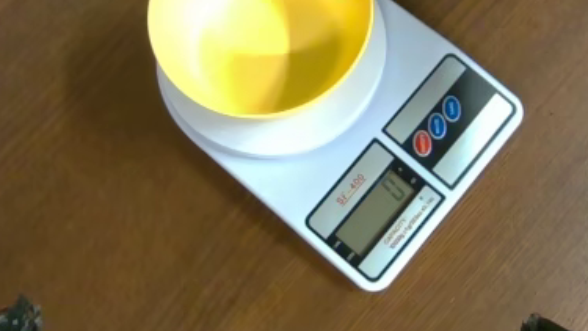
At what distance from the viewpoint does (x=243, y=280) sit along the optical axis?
0.320 meters

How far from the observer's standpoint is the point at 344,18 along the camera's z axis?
29.9 centimetres

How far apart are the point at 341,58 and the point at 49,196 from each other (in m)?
0.214

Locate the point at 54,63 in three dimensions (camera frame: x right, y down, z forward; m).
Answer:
(-0.173, -0.073, 0.361)

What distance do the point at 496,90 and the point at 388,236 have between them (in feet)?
0.374

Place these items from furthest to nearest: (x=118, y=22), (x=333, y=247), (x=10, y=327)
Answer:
(x=118, y=22) → (x=333, y=247) → (x=10, y=327)

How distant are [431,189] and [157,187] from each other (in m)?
0.176

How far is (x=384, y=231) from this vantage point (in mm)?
305

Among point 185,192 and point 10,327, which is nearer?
point 10,327

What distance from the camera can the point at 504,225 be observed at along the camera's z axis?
31.8 centimetres

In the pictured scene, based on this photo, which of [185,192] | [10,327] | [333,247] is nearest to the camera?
[10,327]

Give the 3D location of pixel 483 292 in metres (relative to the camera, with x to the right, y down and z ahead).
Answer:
(0.115, 0.077, 0.310)

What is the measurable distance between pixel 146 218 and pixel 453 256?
0.197 m

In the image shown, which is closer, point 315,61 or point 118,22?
point 315,61

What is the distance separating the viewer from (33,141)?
1.144ft

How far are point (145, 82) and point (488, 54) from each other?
235 mm

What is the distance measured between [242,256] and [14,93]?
0.202 m

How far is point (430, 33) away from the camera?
324 mm

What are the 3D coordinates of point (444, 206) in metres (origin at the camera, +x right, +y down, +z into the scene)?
(0.091, 0.024, 0.309)

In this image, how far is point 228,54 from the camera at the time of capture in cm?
30.9

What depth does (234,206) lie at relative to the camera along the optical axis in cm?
33.1

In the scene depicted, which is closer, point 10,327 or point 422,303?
point 10,327

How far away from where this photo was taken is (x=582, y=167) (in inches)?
12.72
